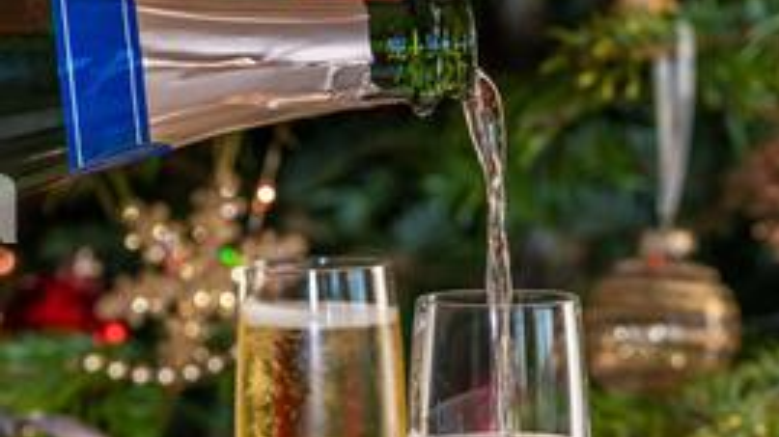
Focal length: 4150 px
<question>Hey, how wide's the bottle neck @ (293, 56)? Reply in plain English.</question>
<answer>The bottle neck @ (293, 56): about 0.04 m.</answer>
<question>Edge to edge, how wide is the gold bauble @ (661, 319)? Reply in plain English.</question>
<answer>Close to 0.07 m.</answer>
